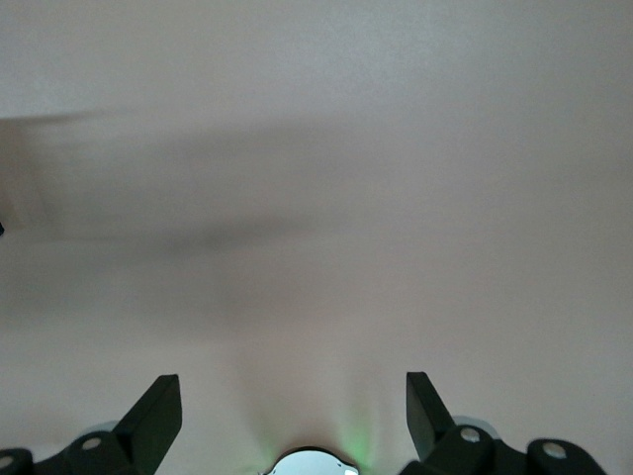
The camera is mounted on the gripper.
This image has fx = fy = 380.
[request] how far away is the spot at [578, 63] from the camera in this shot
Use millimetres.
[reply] 485 mm
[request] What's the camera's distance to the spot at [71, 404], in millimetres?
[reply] 669 mm
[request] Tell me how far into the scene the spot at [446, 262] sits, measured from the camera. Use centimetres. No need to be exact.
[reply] 58 cm
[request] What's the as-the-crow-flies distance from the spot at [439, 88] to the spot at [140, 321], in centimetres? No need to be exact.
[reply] 56 cm
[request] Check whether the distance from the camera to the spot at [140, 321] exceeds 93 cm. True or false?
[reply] false
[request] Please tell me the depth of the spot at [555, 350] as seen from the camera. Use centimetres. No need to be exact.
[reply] 65 cm
